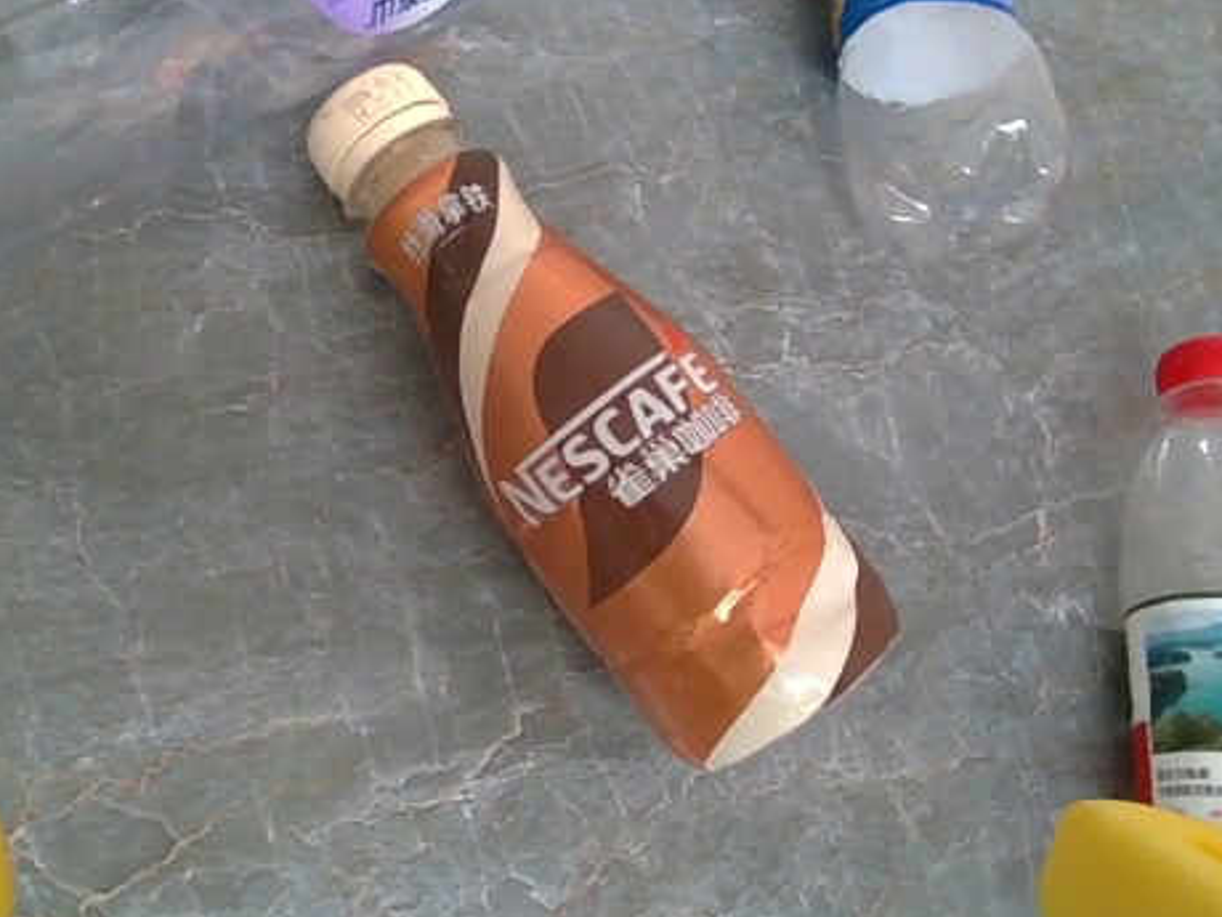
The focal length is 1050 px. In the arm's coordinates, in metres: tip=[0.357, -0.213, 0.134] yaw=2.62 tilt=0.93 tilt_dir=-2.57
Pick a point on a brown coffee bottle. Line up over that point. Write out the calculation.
Brown coffee bottle: at (628, 501)
Spot straight below the gripper: (185, 842)
Error right in the picture ≈ 0.066 m
Error up in the picture ≈ 0.062 m
Picture right, in the arm's axes = (cos(yaw), sin(yaw)) = (cos(2.62), sin(2.62)) = (-0.867, 0.498)
Picture up, in the arm's axes = (-sin(yaw), cos(yaw)) = (-0.498, -0.867)
Move = error right × picture right + error up × picture up = 0.066 × (-0.867, 0.498) + 0.062 × (-0.498, -0.867) = (-0.088, -0.021) m
Goal = tip + move = (0.357, -0.213) + (-0.088, -0.021) = (0.269, -0.234) m
Distance to move = √((-0.088)² + (-0.021)²) = 0.090 m
Lined up before moving (within 0.02 m)? 0.090 ≥ 0.02, so no
